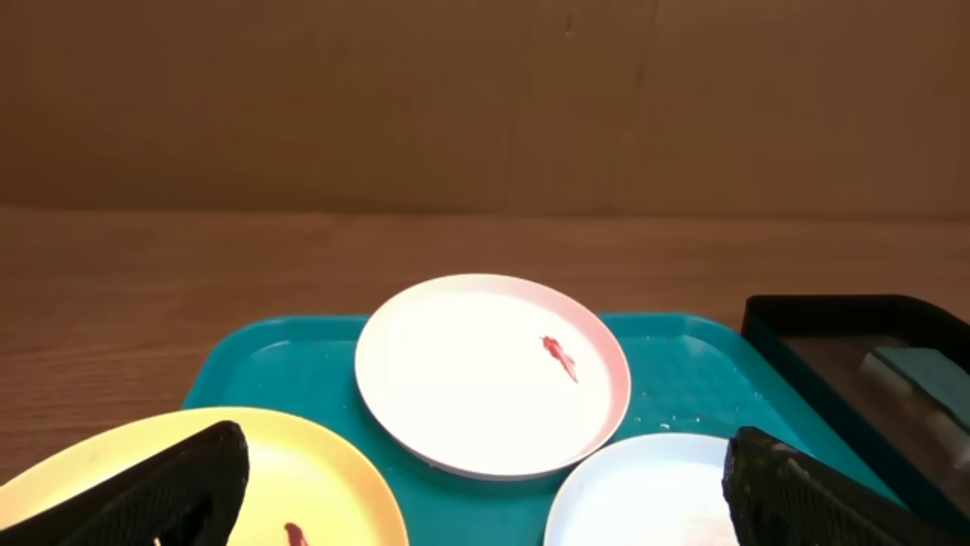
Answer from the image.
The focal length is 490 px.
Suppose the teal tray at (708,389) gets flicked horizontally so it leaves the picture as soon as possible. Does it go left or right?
right
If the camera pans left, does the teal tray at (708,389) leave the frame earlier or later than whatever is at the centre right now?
earlier
